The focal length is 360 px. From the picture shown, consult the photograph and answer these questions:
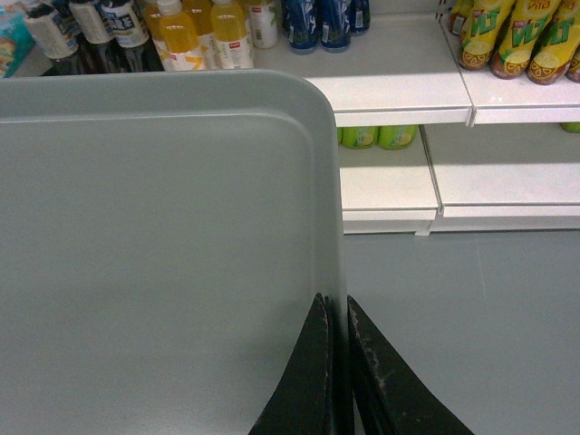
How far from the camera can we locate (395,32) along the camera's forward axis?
87.6cm

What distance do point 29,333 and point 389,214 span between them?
2.828 feet

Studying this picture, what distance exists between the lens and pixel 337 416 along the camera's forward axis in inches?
3.37

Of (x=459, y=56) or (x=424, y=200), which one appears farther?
(x=424, y=200)

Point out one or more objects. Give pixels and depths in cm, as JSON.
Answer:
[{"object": "tray", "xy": [164, 255], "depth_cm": 11.8}]

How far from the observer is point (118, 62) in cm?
77.4

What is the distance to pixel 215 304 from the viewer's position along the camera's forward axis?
0.355ft

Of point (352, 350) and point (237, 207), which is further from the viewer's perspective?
point (237, 207)

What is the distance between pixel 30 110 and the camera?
0.537ft

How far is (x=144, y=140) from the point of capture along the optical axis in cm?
14.7

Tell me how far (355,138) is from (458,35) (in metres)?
0.33

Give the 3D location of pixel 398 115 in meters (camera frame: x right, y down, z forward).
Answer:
(0.201, -0.216, 0.725)

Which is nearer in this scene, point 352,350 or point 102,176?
point 352,350

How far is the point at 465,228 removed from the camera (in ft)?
3.28

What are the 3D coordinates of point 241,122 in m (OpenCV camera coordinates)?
(-0.023, -0.041, 0.149)

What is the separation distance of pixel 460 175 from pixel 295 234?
93.1cm

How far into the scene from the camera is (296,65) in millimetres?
819

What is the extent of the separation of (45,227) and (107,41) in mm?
777
